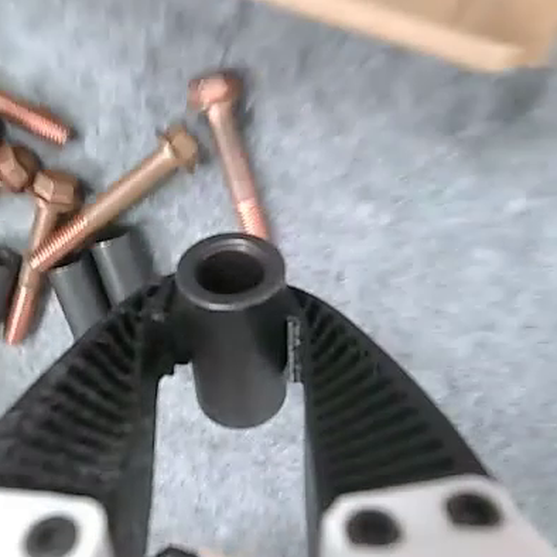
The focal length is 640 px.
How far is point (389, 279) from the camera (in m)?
0.245
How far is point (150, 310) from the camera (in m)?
0.120
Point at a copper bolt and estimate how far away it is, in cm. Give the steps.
Position in the image: (178, 149)
Edge pixels: (30, 257), (194, 139)
Apparent size = sqrt((194 - 30)^2 + (257 - 139)^2) = 202 px
Real size: about 7.5 cm
Depth = focal length * real size / apparent size = 640 * 7.5 / 202 = 23.8 cm
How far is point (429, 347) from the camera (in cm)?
25.4
